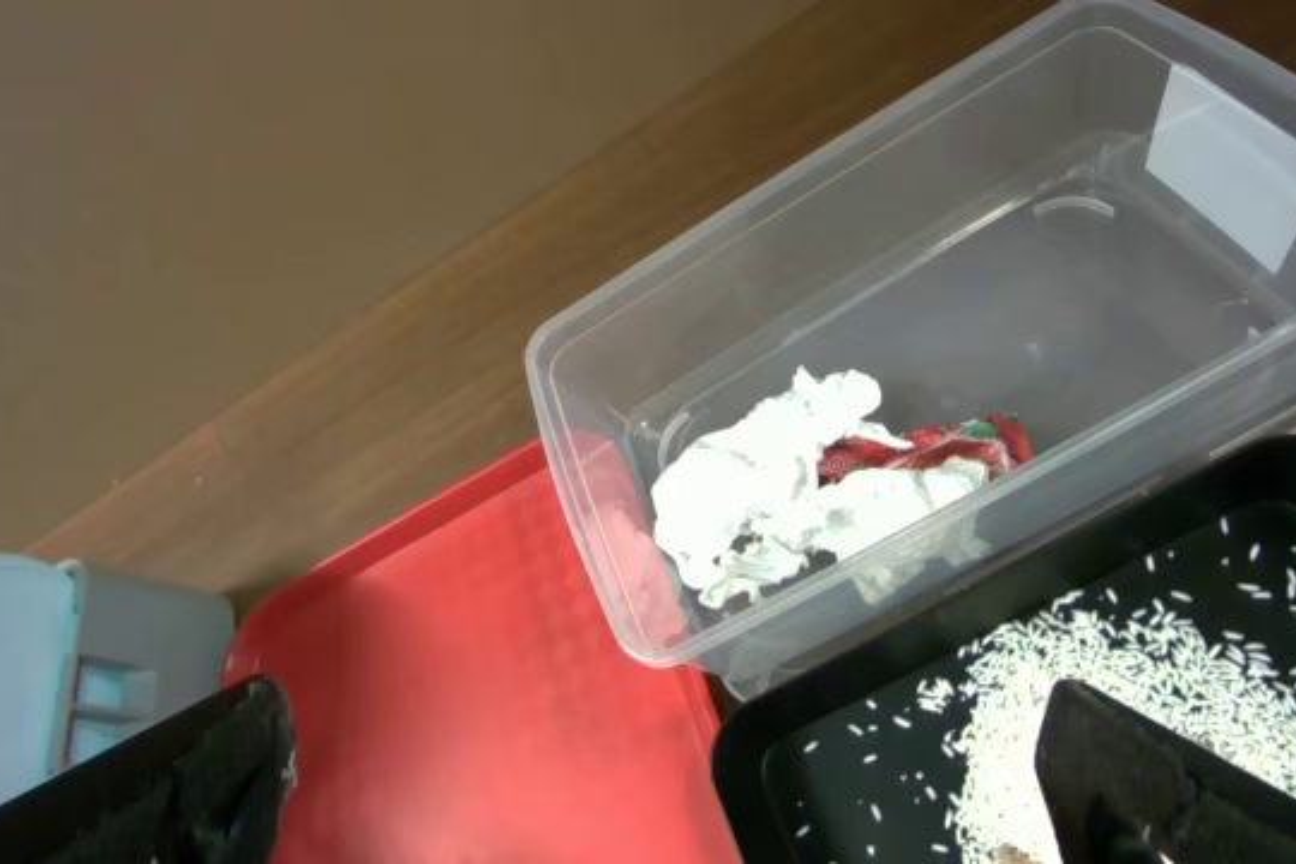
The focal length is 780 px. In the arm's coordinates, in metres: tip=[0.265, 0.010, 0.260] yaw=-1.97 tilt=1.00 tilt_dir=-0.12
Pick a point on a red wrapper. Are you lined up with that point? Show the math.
Red wrapper: at (990, 440)
Spot straight below the gripper: (929, 826)
Gap right in the picture: about 0.052 m
Gap up in the picture: about 0.152 m
Picture right, in the arm's axes = (cos(yaw), sin(yaw)) = (cos(-1.97), sin(-1.97)) = (-0.389, -0.921)
Picture up, in the arm's axes = (-sin(yaw), cos(yaw)) = (0.921, -0.389)
Move = gap right * picture right + gap up * picture up = 0.052 * (-0.389, -0.921) + 0.152 * (0.921, -0.389) = (0.120, -0.107) m
New position = tip + move = (0.265, 0.010) + (0.120, -0.107) = (0.385, -0.097) m
Length of the move = sqrt(0.120^2 + (-0.107)^2) = 0.161 m
Lined up (within 0.02 m)? 0.161 >= 0.02, so no
